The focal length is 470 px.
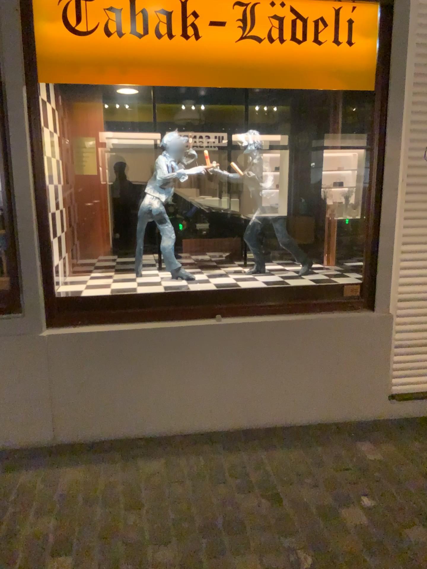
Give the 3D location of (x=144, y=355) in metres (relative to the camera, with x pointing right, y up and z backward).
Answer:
(-0.37, -0.42, -2.56)

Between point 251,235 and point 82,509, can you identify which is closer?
point 82,509

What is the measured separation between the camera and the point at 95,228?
2.52 m

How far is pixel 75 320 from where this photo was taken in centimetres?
256

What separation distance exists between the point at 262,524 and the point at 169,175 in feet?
5.79

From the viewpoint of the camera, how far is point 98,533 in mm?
1938

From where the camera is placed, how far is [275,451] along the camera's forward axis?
2.54 m

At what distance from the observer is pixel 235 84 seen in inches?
97.9

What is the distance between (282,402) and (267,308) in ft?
1.82

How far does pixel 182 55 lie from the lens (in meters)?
2.41

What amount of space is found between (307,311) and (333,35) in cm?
150

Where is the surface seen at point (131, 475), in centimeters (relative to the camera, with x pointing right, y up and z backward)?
(-40, -96, -231)

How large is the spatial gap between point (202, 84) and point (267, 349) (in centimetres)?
147

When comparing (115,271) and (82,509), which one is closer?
(82,509)

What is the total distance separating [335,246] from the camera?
15.8ft

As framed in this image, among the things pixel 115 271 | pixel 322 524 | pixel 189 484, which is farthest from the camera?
pixel 115 271

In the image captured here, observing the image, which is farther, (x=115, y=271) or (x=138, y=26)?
(x=115, y=271)

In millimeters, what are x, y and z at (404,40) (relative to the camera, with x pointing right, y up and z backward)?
(1021, 1266, -2518)

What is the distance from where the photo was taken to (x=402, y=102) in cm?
257

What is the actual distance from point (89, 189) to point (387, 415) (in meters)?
2.20

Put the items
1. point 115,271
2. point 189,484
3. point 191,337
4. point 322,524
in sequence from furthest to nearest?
point 115,271 → point 191,337 → point 189,484 → point 322,524

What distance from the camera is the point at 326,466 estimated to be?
2.41m

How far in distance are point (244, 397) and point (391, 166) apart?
5.06 feet
